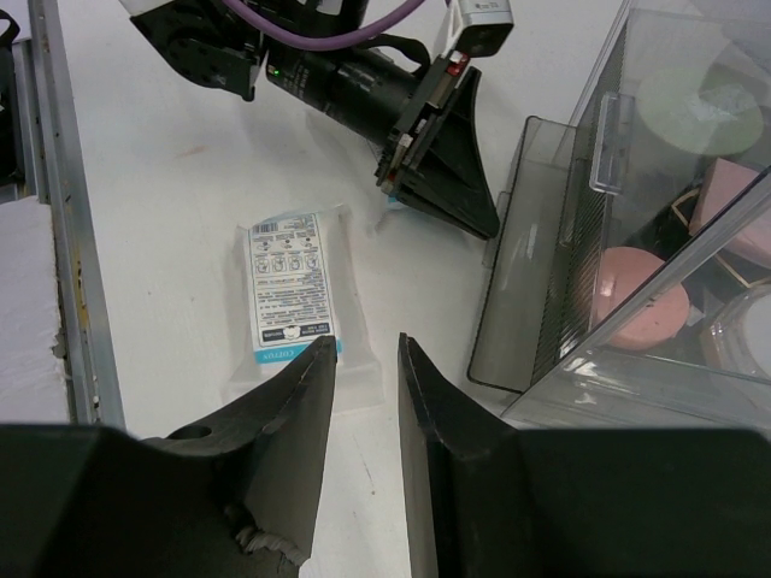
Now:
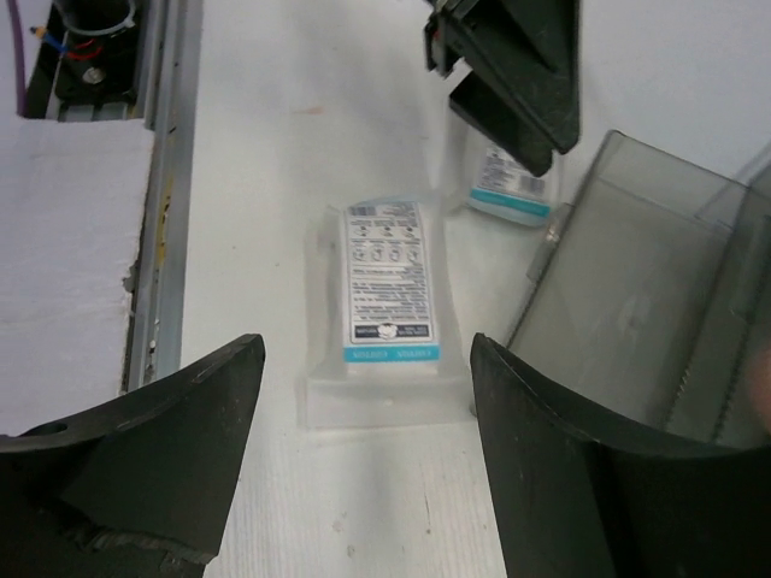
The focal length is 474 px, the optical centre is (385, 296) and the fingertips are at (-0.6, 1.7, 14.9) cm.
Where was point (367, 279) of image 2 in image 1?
[271, 289]
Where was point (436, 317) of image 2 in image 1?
[336, 314]
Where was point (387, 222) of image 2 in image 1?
[287, 235]
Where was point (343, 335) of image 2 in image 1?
[253, 341]
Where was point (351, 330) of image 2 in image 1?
[259, 335]
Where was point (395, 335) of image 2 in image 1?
[299, 335]
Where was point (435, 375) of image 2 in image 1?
[341, 366]
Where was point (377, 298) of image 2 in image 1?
[281, 304]
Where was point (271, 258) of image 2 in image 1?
[186, 293]
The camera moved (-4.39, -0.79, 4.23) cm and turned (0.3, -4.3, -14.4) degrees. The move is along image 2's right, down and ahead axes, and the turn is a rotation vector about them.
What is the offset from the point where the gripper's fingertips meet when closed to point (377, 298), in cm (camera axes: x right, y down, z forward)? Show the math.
Match in image 1: (281, 304)
Lens distortion: small
Without the rotation = (281, 304) rotated by (-0.3, 4.3, 14.4) degrees = (318, 285)
Parallax in x = 318 - 377 = -59 px
Pixels from centre = 318 - 385 = -67 px
Depth = (focal length * move right - pixels from centre * move ahead) / parallax = (474 * (-4.39) - (-67) * 4.23) / (-59) = (-2080.86 - (-283.41)) / (-59) = -1797.45 / (-59) = 30.5 cm
Right of the camera = (x - centre x) * depth / focal length = (377 - 385) * 30.5 / 474 = -0.5 cm
Down from the camera = (y - centre y) * depth / focal length = (298 - 296) * 30.5 / 474 = 0.1 cm
Offset = (right, down, depth) - fingertips = (-0.5, 0.1, 30.5) - (-0.6, 1.7, 14.9) = (0.1, -1.6, 15.6) cm
If I closed now, would that point be between the fingertips? no
